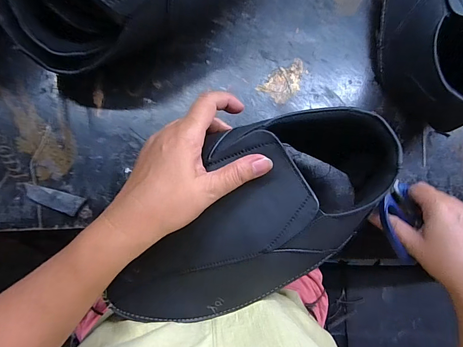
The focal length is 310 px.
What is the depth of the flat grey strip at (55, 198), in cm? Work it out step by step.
Endpoints: (24, 186), (84, 205)
Real size: about 6.5 cm
Size in pixels = sqrt((84 - 24)^2 + (205 - 186)^2) = 63 px
Distance = focal length * real size / size in pixels = 310 * 6.5 / 63 = 32.0 cm
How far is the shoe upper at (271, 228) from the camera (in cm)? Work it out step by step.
Endpoints: (344, 109), (167, 322)
Real size: about 27.6 cm
Size in pixels = sqrt((344 - 167)^2 + (322 - 109)^2) = 277 px
Distance = focal length * real size / size in pixels = 310 * 27.6 / 277 = 30.9 cm
